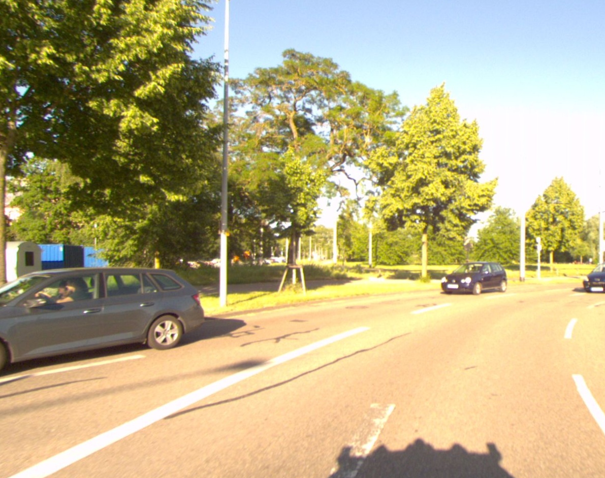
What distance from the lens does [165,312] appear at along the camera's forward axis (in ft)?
28.2

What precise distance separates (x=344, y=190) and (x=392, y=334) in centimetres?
2277

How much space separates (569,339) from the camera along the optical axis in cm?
823

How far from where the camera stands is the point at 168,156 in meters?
12.5

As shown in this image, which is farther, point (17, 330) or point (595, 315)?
point (595, 315)

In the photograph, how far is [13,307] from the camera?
24.6 feet

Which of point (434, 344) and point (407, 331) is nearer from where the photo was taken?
point (434, 344)

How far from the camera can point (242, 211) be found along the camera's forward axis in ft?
115

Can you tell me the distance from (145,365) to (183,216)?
1702 cm

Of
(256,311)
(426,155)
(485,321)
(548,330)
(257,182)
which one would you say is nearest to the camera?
(548,330)

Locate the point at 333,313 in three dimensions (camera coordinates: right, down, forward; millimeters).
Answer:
(1095, 2288, 14311)

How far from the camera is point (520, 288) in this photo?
2329 cm

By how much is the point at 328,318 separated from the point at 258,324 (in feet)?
6.72

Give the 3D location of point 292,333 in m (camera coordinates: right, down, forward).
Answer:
(-0.12, 2.14, 10.61)

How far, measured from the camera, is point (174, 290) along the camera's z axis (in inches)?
352

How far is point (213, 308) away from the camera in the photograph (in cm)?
1540

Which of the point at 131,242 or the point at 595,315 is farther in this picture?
the point at 131,242

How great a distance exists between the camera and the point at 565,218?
40.9 metres

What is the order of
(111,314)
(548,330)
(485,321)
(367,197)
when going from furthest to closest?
(367,197)
(485,321)
(548,330)
(111,314)

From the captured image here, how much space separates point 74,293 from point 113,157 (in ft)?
16.0

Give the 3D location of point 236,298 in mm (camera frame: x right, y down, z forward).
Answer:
(-2217, 2250, 18164)

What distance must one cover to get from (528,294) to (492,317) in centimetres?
892

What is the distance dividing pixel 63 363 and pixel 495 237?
6578cm
